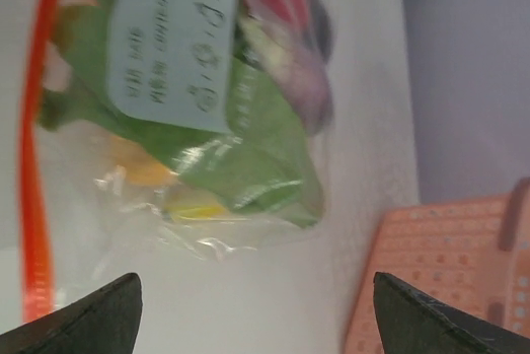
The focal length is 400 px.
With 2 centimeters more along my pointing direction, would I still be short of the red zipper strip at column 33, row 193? yes
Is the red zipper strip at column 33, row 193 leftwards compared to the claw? yes
